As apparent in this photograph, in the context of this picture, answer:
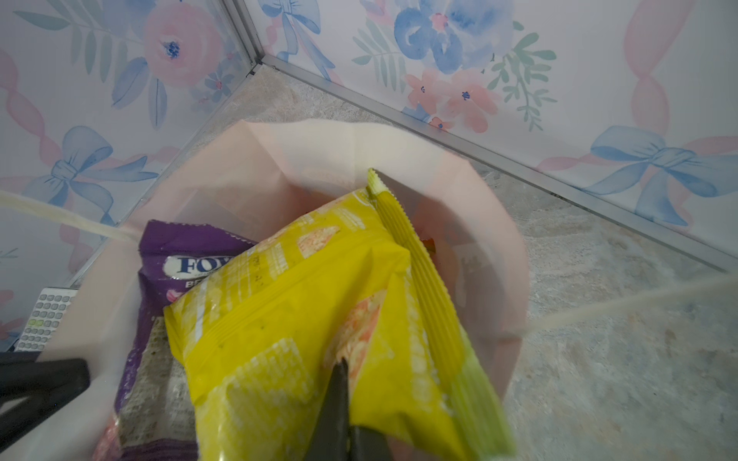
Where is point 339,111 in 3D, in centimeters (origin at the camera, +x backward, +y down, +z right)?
(-46.9, -20.2, -1.8)

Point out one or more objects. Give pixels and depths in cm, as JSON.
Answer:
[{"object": "purple plastic packet", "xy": [179, 263], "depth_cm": 13.4}]

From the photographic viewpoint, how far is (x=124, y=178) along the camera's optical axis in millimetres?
475

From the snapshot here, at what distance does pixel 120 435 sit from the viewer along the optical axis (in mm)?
126

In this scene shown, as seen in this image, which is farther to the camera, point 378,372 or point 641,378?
point 641,378

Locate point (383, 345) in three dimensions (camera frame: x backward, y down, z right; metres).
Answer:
(-0.079, 0.033, 0.010)

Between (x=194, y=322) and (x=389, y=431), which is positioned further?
(x=194, y=322)

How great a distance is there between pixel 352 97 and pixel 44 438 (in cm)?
50.9

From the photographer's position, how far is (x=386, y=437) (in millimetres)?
61

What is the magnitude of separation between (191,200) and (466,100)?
0.393 m

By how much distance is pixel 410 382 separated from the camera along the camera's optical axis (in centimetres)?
7.3

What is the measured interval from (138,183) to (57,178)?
112 mm

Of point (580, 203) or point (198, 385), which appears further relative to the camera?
point (580, 203)

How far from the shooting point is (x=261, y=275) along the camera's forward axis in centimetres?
11.3

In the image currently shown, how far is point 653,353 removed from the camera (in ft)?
0.984

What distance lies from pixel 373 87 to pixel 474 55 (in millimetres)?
182

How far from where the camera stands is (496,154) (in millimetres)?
414

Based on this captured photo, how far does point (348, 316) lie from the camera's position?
0.315 feet
